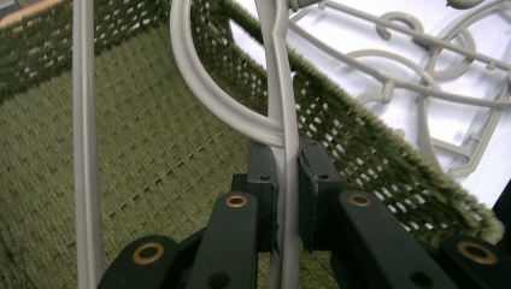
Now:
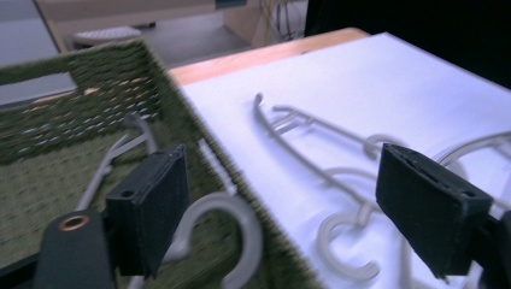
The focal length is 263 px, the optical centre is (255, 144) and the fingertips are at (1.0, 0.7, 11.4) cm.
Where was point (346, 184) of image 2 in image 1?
[367, 66]
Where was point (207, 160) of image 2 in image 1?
[239, 46]
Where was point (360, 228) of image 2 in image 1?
[384, 104]
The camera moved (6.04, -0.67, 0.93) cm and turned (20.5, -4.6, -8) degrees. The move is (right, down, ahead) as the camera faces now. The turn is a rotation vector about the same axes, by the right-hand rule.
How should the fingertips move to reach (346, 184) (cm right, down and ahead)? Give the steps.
In image 1: (367, 66)
Lens distortion: small
With the camera's turn undone = (367, 66) rotated by (-20.5, 4.6, 8) degrees = (393, 179)
Shift in x = 393 - 346 = 47 px
Pixels from centre = 393 - 255 = 138 px
Depth = (focal length * move right - pixels from centre * move ahead) / shift = (263 * 6.04 - 138 * 0.93) / 47 = (1588.52 - 128.34) / 47 = 1460.18 / 47 = 31.1 cm
Right of the camera = (x - centre x) * depth / focal length = (346 - 255) * 31.1 / 263 = 10.8 cm
Down from the camera = (y - centre y) * depth / focal length = (184 - 144) * 31.1 / 263 = 4.7 cm
From the fingertips = (right, down, depth) - fingertips = (10.8, 4.7, 31.1) - (1.0, 0.7, 11.4) = (9.8, 4.0, 19.7) cm
Between the fingers? no
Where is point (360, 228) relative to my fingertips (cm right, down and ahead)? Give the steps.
In image 1: (384, 104)
Lens distortion: small
With the camera's turn undone = (384, 104) rotated by (-20.5, 4.6, 8) degrees = (413, 221)
Shift in x = 413 - 360 = 53 px
Pixels from centre = 413 - 255 = 158 px
Depth = (focal length * move right - pixels from centre * move ahead) / shift = (263 * 6.04 - 158 * 0.93) / 53 = (1588.52 - 146.94) / 53 = 1441.58 / 53 = 27.2 cm
Right of the camera = (x - centre x) * depth / focal length = (360 - 255) * 27.2 / 263 = 10.9 cm
Down from the camera = (y - centre y) * depth / focal length = (228 - 144) * 27.2 / 263 = 8.7 cm
From the fingertips = (right, down, depth) - fingertips = (10.9, 8.7, 27.2) - (1.0, 0.7, 11.4) = (9.9, 8.0, 15.8) cm
Between the fingers? no
